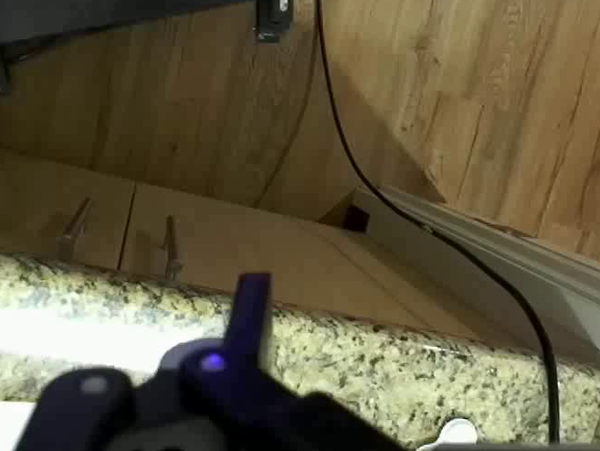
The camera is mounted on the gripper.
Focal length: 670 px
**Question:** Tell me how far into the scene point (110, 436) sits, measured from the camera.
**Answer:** About 0.100 m

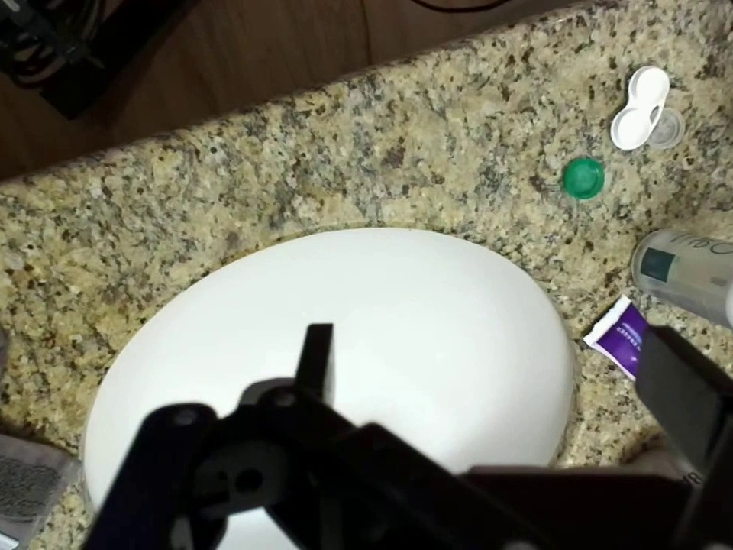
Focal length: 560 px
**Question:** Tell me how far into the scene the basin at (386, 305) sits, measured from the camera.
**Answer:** About 0.432 m

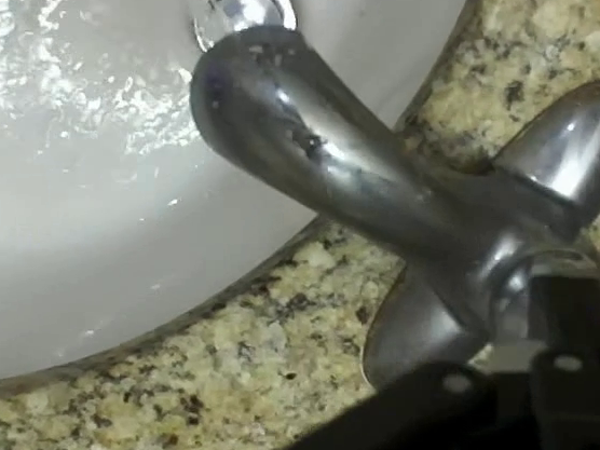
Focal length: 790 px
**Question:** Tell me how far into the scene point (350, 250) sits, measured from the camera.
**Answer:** About 0.308 m

